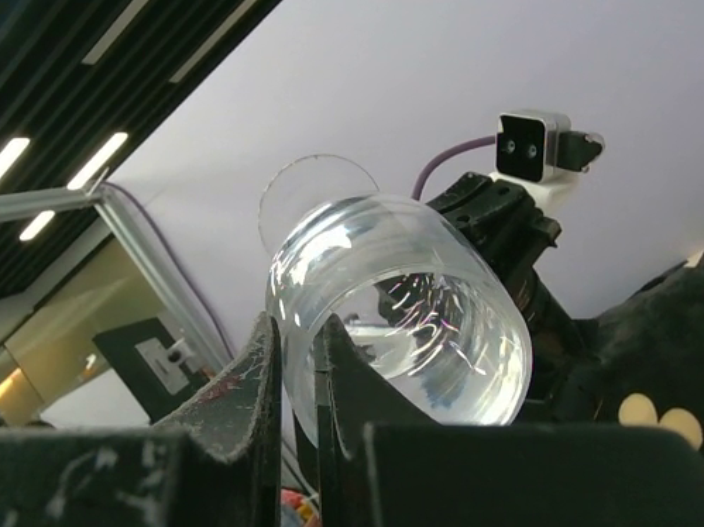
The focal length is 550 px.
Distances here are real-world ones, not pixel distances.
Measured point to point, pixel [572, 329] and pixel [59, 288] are 455.8 centimeters apart.
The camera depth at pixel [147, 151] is 99.5 centimeters.
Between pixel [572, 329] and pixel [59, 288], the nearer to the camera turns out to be pixel [572, 329].
